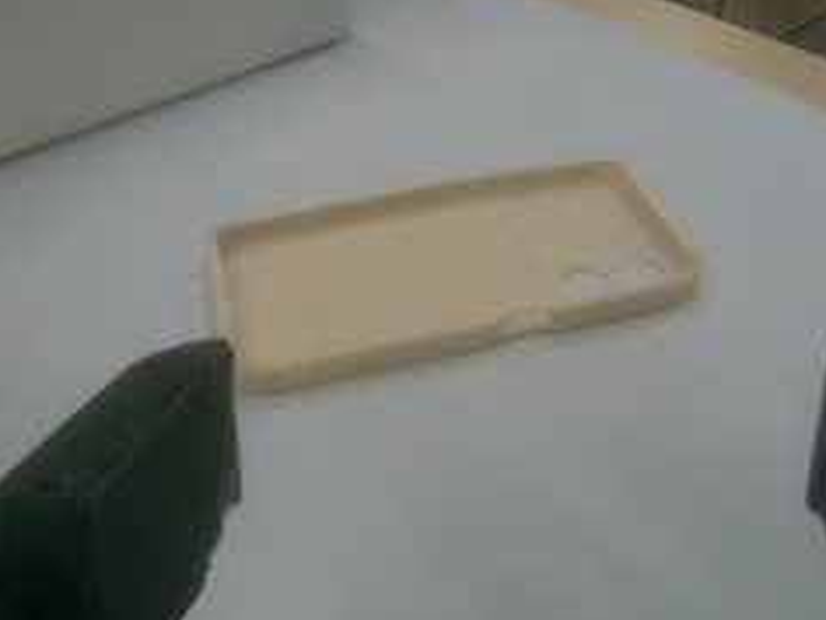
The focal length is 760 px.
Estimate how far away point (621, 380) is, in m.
0.242
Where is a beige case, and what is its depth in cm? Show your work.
Location: (386, 281)
Endpoints: (219, 314), (668, 224)
Apparent span = √((668 − 219)² + (314 − 224)²) = 458 px
True span ≈ 16.7 cm
Distance from the camera = focal length × true span / apparent span = 760 × 16.7 / 458 = 27.7 cm
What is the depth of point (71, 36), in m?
0.318
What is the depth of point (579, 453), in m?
0.222
